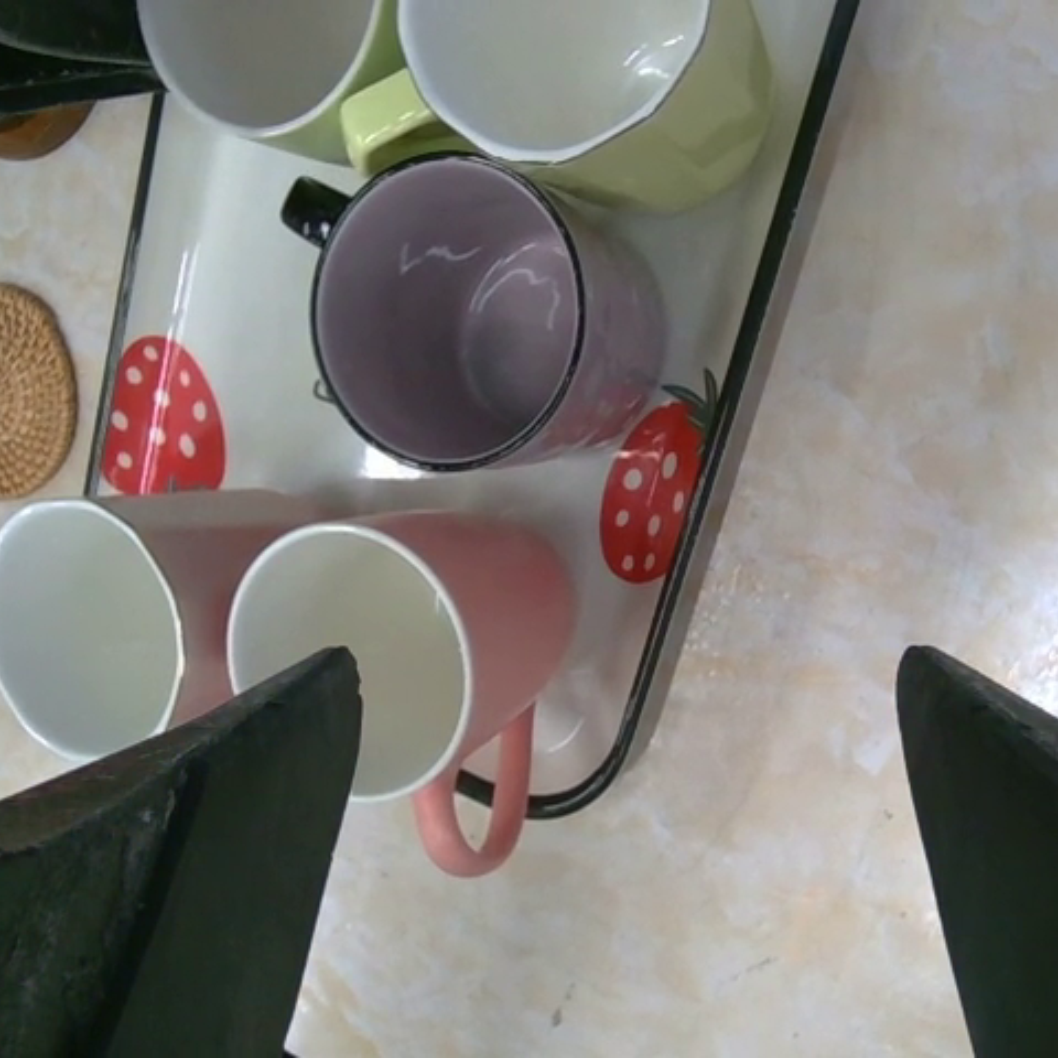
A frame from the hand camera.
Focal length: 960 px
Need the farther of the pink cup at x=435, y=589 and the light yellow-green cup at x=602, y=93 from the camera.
the light yellow-green cup

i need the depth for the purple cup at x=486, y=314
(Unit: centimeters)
34.8 cm

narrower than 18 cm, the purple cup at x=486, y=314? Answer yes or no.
yes

